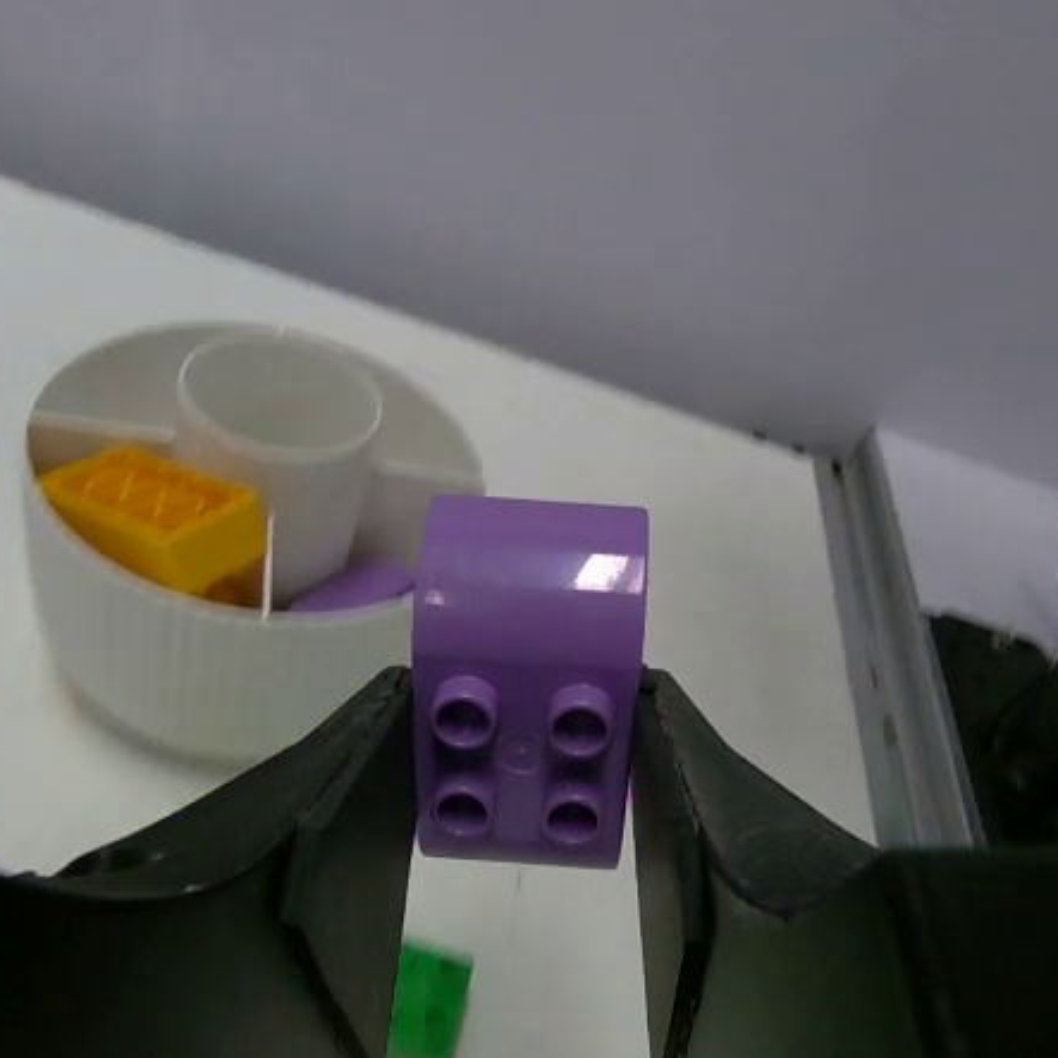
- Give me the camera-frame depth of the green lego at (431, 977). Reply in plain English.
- About 284mm.
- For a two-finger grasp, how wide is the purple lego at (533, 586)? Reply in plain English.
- Close to 31mm.
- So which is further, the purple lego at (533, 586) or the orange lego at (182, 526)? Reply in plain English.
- That would be the orange lego.
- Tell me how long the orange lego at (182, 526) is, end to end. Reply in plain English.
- It's about 70mm long.
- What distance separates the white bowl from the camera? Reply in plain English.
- 280mm from the camera.
